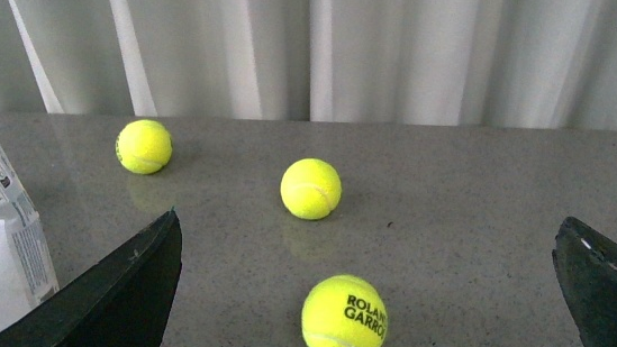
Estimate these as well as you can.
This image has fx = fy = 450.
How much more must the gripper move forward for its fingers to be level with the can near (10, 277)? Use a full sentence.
The forward distance from the fingertips along the approach axis to the can near (10, 277) is 5.6 in.

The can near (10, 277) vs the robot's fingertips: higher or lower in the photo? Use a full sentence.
In the photo, the can near (10, 277) appears lower than the robot's fingertips.

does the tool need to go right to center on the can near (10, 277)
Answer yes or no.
no

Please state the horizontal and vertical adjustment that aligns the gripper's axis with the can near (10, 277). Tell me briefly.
Move 9.1 in left and 7.1 in down.

